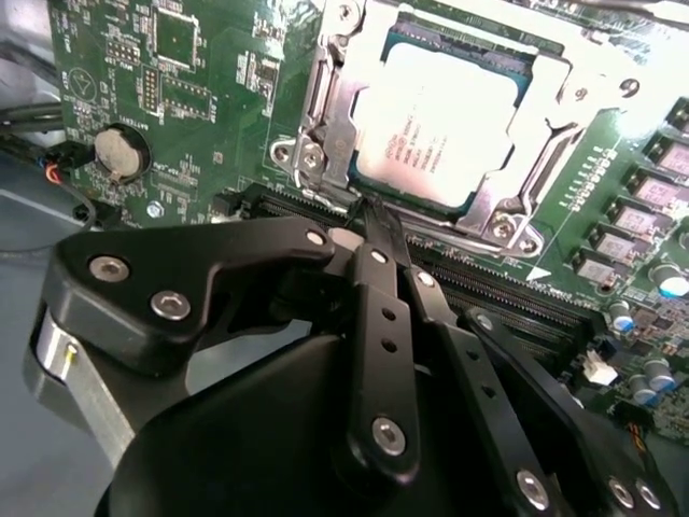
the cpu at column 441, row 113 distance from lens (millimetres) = 129
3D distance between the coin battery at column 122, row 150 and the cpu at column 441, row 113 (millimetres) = 126
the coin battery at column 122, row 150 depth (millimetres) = 170
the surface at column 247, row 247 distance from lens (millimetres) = 98
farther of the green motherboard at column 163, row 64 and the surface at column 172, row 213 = surface at column 172, row 213
